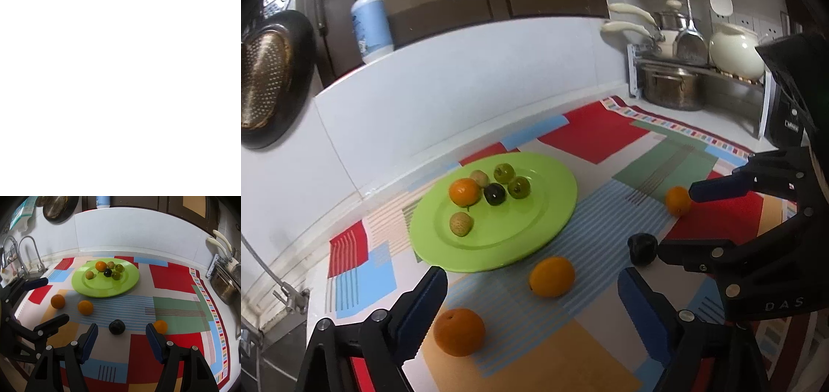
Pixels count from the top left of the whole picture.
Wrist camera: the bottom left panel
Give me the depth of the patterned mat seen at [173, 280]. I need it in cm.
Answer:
~30.1 cm
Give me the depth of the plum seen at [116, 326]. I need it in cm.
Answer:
~15.9 cm
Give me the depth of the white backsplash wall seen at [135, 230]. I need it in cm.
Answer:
~30.0 cm
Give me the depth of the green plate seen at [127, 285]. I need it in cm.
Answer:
~24.7 cm
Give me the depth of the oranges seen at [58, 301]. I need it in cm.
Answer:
~18.9 cm
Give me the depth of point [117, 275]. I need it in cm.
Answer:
~26.7 cm
